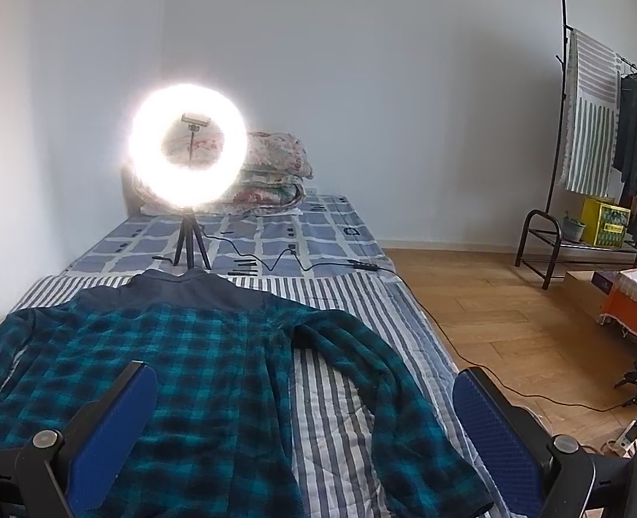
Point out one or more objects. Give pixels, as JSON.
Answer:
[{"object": "clothes rack", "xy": [608, 157]}]

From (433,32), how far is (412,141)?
0.682 metres

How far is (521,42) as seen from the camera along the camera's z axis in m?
1.700

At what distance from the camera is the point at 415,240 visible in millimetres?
2123

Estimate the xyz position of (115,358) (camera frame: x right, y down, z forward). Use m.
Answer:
(-0.344, 0.172, 0.526)

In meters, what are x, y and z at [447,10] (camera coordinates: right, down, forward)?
(0.779, -1.443, 1.638)

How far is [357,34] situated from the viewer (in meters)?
1.692

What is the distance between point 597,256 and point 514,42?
140.5 cm

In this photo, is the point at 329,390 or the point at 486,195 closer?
the point at 329,390

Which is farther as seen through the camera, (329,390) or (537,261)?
(537,261)

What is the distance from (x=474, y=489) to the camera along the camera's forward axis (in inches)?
13.00

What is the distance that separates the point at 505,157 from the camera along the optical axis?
6.500ft

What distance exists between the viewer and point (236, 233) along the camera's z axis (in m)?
1.239

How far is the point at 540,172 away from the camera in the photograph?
2.022 metres

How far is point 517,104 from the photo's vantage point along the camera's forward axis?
1857 millimetres

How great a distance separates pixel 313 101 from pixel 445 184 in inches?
35.62

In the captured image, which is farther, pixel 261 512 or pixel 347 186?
pixel 347 186

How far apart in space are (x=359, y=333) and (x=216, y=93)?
2.083 ft
